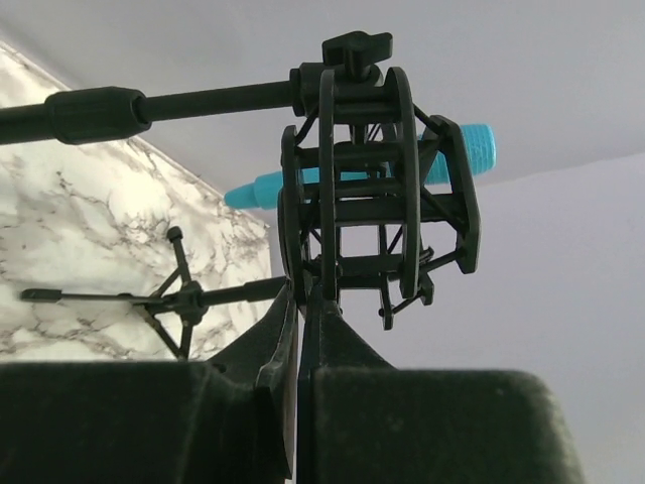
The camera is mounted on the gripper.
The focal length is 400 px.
Q: Estimate the camera's range to the surface at <163, 246>. Answer in millimeters. Just the number.
A: 442
Q: how far apart the surface at <115, 64> and the surface at <163, 246>
Answer in millimeters. Just the number.
A: 188
Q: How far from the camera would you say the surface at <610, 157> is in millimeters? Just the number.
A: 679
